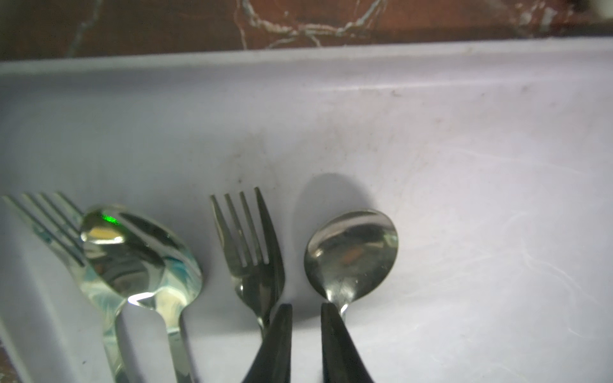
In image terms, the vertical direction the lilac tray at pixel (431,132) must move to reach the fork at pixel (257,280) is down.
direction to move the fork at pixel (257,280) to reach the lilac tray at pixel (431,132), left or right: right
